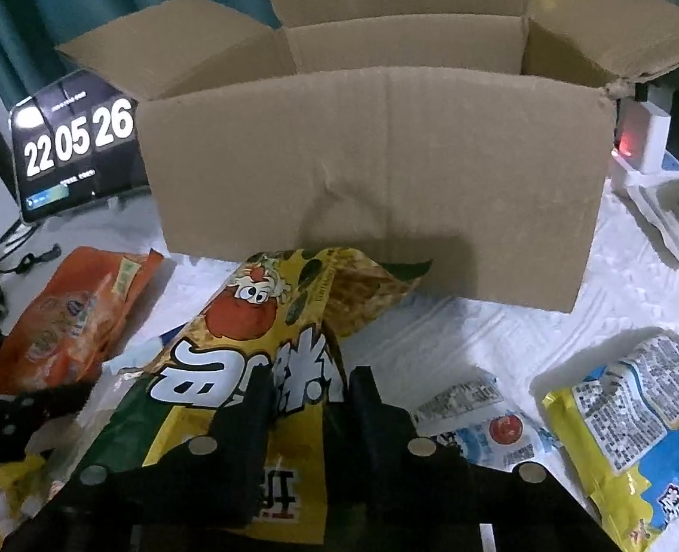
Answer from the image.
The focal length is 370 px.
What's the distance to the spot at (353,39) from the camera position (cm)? 33.0 centimeters
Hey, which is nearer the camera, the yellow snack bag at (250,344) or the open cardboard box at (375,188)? the yellow snack bag
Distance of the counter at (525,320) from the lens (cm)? 19.4 centimeters
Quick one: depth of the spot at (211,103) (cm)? 17.0 centimeters
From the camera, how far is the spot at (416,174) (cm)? 15.8 centimeters
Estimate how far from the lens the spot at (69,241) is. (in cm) 33.6 centimeters
